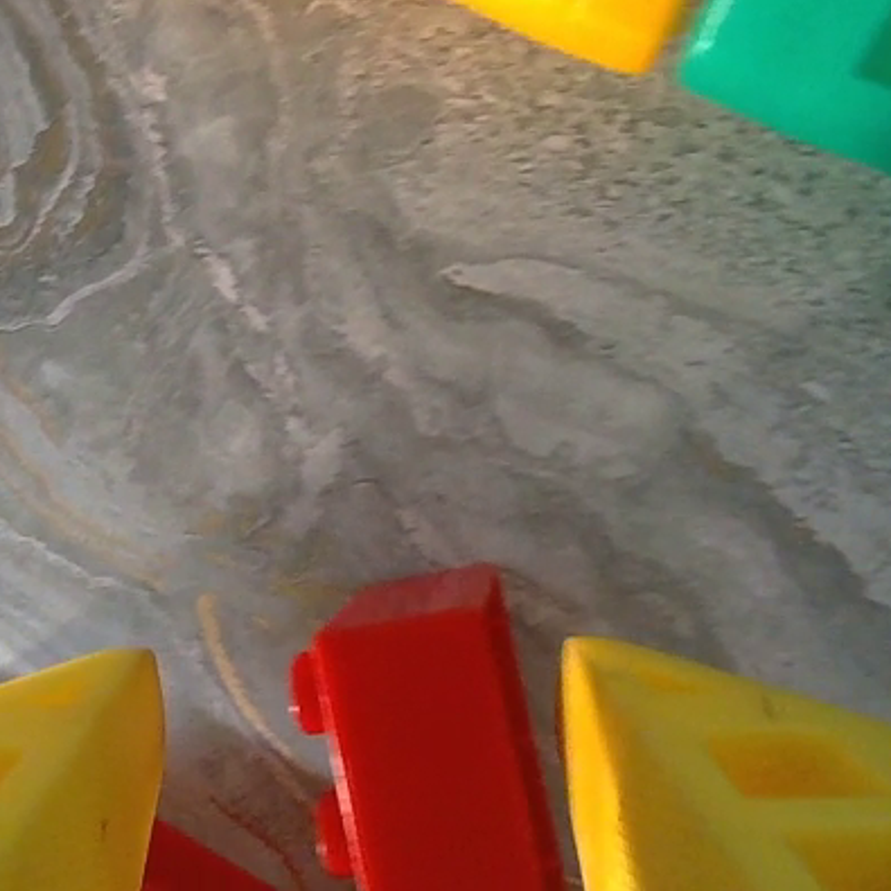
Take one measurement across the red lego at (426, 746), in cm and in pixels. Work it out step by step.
Actual size ≈ 2.2 cm
Edges: (333, 766), (530, 725)
Size in the image = √((530 - 333)² + (766 - 725)²) = 201 px
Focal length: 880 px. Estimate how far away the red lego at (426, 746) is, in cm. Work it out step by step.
Distance from the camera = focal length × actual size / size in the image = 880 × 2.2 / 201 = 9.6 cm
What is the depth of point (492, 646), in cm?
9.4
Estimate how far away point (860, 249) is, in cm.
11.6
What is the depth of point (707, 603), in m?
0.117
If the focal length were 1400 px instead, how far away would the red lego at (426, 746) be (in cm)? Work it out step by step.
Distance from the camera = focal length × actual size / size in the image = 1400 × 2.2 / 201 = 15.3 cm
